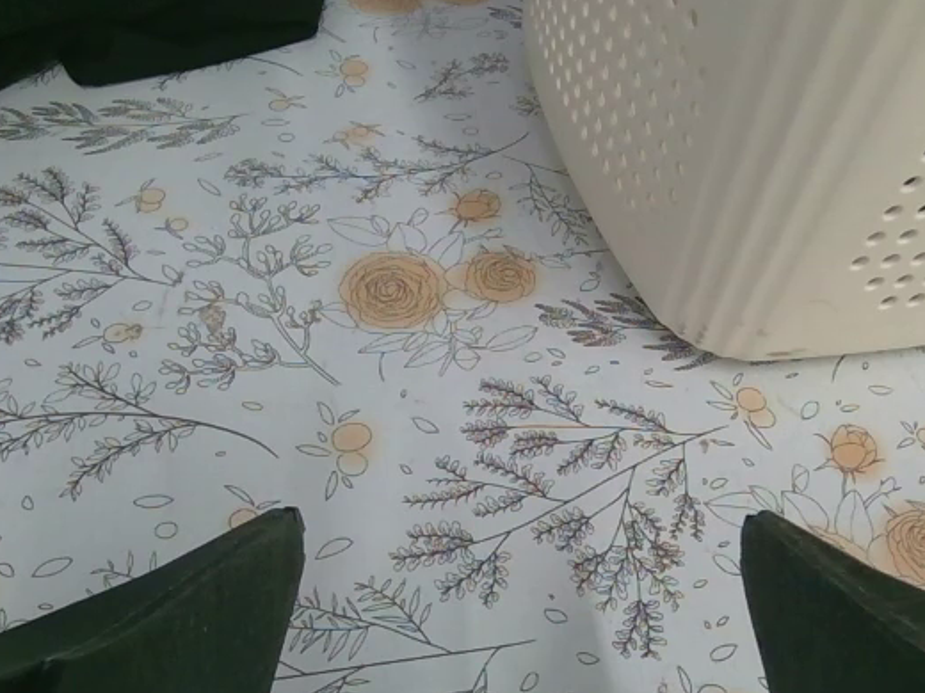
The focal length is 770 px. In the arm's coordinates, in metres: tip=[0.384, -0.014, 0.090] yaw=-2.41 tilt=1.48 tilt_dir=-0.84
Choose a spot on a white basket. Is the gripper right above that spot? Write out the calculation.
White basket: at (884, 171)
Spot straight below the gripper: (504, 656)
Offset right in the image ≈ 0.092 m
Offset up in the image ≈ 0.098 m
Image right, in the arm's axes = (cos(yaw), sin(yaw)) = (cos(-2.41), sin(-2.41)) = (-0.744, -0.668)
Image up, in the arm's axes = (-sin(yaw), cos(yaw)) = (0.668, -0.744)
Move = offset right × image right + offset up × image up = 0.092 × (-0.744, -0.668) + 0.098 × (0.668, -0.744) = (-0.003, -0.134) m
Goal = tip + move = (0.384, -0.014) + (-0.003, -0.134) = (0.381, -0.148) m
Length of the move = √((-0.003)² + (-0.134)²) = 0.134 m
Lined up (within 0.02 m)? 0.134 ≥ 0.02, so no
